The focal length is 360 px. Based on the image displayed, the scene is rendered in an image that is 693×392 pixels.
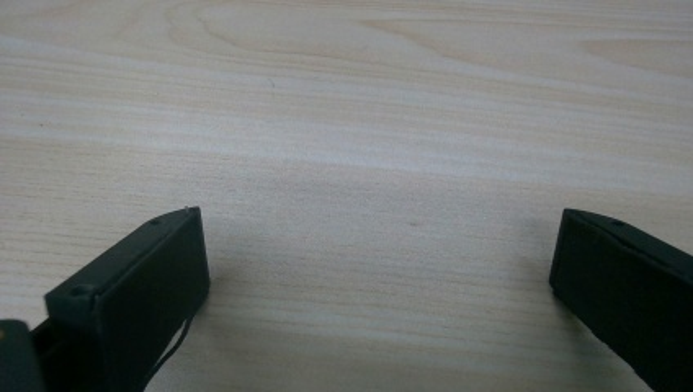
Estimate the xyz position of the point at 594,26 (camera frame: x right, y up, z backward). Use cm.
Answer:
(13.1, 8.9, -18.6)

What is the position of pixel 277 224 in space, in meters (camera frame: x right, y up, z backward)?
(-0.026, -0.011, -0.136)

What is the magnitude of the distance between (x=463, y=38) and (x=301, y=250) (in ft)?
0.445

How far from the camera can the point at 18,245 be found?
5.16 inches

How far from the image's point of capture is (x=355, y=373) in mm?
115

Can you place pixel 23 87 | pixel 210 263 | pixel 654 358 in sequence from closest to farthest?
1. pixel 654 358
2. pixel 210 263
3. pixel 23 87

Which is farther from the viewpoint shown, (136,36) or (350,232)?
(136,36)

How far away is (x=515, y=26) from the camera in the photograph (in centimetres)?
18.5

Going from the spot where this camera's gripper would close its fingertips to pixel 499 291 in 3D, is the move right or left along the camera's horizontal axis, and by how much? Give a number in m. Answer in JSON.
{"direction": "right", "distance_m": 0.046}

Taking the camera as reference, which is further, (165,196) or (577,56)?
(577,56)

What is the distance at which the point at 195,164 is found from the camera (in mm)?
147

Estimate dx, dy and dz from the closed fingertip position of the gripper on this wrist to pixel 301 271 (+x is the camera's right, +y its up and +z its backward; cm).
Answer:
(-2.5, -2.1, -1.6)

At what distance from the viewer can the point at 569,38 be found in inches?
7.17

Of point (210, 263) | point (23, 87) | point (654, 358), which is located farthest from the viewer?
point (23, 87)

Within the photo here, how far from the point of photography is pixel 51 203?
138mm

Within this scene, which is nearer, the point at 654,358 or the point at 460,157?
the point at 654,358

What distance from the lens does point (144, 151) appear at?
14.9 cm

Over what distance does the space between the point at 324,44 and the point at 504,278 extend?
0.441 feet

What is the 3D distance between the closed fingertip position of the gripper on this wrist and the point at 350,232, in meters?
0.025

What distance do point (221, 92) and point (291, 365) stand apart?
0.394 ft

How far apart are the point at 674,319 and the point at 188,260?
9.8 cm

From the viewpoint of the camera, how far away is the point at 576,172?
5.83 inches

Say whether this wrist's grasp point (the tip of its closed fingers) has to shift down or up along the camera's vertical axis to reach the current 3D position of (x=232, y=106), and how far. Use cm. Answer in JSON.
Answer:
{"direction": "up", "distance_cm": 4.6}

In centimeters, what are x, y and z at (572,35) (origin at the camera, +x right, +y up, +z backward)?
(11.8, 8.4, -18.3)

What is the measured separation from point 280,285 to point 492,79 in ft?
0.443

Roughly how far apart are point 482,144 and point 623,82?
0.272 feet

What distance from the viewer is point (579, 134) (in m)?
0.156
